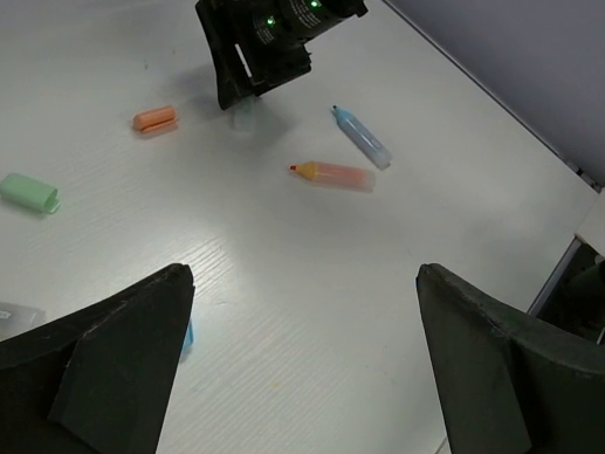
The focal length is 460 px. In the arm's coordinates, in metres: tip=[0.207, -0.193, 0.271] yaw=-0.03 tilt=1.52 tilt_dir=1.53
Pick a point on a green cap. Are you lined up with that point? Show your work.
Green cap: pixel (22, 191)
Going straight down, the gripper lands at: (206, 432)
Gap right in the image: about -0.181 m
Gap up in the image: about 0.172 m
Image right, in the arm's axes = (cos(yaw), sin(yaw)) = (cos(-0.03), sin(-0.03)) = (1.000, -0.030)
Image up, in the arm's axes = (-sin(yaw), cos(yaw)) = (0.030, 1.000)
Move = gap right * image right + gap up * image up = -0.181 * (1.000, -0.030) + 0.172 * (0.030, 1.000) = (-0.176, 0.177) m
Goal = tip + move = (0.207, -0.193) + (-0.176, 0.177) = (0.031, -0.016) m
Distance to move = sqrt((-0.176)^2 + 0.177^2) = 0.250 m
Lined up (within 0.02 m)? 0.250 >= 0.02, so no
